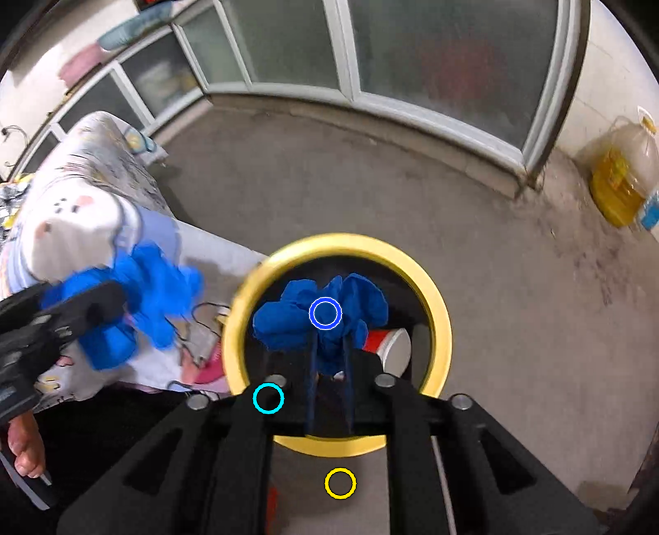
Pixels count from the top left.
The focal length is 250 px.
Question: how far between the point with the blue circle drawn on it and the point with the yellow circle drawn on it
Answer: roughly 52.2 centimetres

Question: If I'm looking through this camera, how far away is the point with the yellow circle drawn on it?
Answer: roughly 39.6 centimetres

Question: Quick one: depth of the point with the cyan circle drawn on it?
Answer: roughly 7.2 centimetres

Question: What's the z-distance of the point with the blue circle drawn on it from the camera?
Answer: roughly 11.7 centimetres

